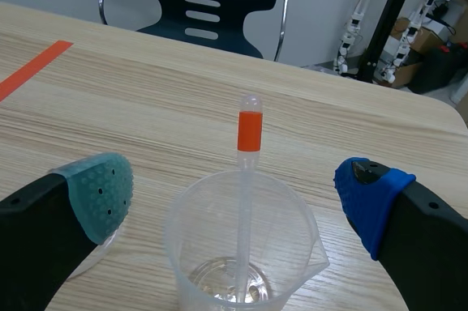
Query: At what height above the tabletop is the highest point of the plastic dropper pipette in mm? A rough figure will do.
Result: around 131 millimetres
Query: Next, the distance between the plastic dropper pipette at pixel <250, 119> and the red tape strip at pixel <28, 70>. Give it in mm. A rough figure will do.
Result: around 327 millimetres
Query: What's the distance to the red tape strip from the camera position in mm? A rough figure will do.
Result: around 351 millimetres
